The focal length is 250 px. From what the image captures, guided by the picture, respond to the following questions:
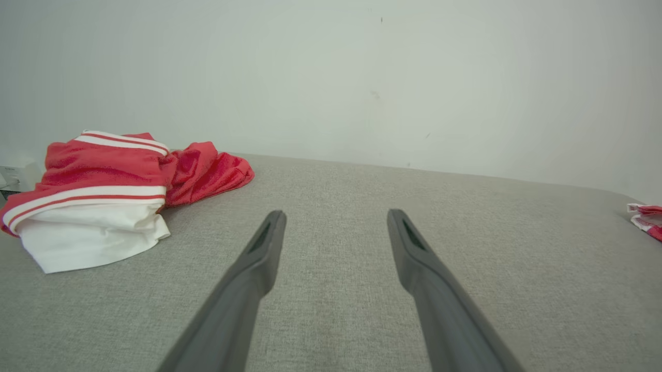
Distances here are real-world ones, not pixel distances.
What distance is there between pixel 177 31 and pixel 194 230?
542 millimetres

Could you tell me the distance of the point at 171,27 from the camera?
0.566m

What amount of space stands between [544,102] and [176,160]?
84.1 centimetres

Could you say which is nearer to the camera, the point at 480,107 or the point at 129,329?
the point at 129,329

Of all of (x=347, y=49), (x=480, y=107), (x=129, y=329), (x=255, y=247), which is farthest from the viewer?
(x=480, y=107)

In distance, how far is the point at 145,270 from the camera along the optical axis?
20.8 cm

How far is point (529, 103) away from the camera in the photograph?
0.659 meters

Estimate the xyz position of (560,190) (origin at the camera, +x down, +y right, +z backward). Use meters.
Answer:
(0.023, 0.419, -0.456)

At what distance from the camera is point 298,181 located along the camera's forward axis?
0.359 m

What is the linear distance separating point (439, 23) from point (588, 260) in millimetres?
533

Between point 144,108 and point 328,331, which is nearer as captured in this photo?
point 328,331

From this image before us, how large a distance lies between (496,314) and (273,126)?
1.983 feet

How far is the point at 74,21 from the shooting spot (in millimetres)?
552

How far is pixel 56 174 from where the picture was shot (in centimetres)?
22.0

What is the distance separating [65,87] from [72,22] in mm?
164

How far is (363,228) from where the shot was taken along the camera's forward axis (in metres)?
0.274

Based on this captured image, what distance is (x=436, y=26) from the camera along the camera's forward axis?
1.878ft

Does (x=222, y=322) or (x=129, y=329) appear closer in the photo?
(x=222, y=322)

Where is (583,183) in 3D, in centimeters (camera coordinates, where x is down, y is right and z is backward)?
(1.7, 80.0, -78.2)

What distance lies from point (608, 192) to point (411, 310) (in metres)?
0.586

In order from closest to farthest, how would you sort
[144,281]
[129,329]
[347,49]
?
1. [129,329]
2. [144,281]
3. [347,49]

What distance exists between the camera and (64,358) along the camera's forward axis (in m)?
0.149

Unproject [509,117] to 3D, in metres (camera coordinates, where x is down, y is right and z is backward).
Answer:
(-0.162, 0.477, -0.676)
